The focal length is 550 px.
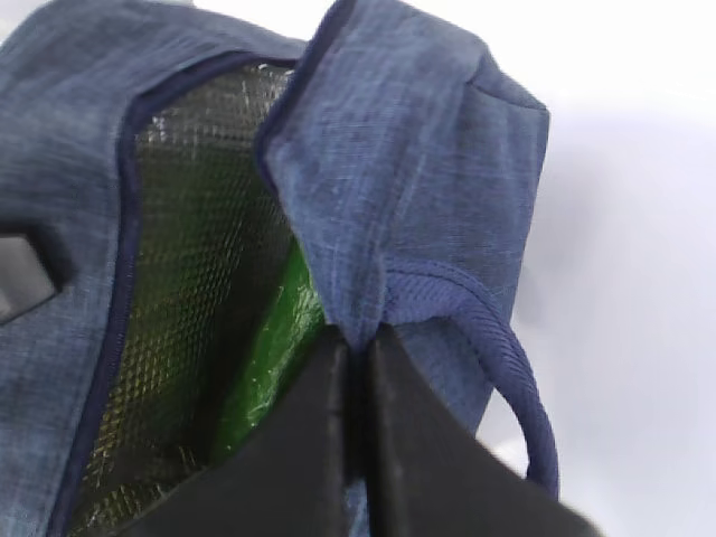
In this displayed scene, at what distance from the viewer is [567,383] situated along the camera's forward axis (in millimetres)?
262

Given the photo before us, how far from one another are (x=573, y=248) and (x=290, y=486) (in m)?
0.24

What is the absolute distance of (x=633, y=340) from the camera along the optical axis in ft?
0.80

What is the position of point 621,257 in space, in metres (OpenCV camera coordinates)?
(0.119, 0.005, 0.253)

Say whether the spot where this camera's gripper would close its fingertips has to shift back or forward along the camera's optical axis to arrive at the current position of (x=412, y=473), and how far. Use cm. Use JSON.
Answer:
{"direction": "back", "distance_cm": 5.4}

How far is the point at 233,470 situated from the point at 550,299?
0.23 metres

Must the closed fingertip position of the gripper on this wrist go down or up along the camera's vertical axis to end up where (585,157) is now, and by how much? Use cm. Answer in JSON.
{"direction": "up", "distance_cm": 7.0}

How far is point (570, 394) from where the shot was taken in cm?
26.0

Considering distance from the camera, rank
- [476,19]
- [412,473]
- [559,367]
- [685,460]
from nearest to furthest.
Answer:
[412,473] → [685,460] → [559,367] → [476,19]

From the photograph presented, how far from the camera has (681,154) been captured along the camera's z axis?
241 mm

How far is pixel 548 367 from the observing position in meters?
0.27

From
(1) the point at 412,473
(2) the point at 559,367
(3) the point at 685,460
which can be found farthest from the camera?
(2) the point at 559,367

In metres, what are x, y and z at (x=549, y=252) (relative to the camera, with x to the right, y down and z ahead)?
(0.096, 0.002, 0.279)

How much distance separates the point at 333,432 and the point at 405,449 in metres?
0.01

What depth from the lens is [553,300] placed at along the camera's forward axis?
0.896 feet

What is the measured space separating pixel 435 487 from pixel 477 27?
1.074 feet

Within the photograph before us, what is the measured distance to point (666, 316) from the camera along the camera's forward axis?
23.6cm

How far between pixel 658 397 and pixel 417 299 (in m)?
0.16

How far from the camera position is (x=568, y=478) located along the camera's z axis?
0.838 ft

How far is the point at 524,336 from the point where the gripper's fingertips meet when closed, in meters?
0.18

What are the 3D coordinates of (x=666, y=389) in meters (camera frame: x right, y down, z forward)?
(0.127, 0.059, 0.231)

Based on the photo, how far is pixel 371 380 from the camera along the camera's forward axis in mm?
96

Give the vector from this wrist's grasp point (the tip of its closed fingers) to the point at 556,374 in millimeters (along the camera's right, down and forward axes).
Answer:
(96, 36, 146)

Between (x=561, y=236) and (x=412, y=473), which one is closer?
(x=412, y=473)

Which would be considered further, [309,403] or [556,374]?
[556,374]

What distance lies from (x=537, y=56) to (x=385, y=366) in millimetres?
260

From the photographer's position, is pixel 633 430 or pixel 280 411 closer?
pixel 280 411
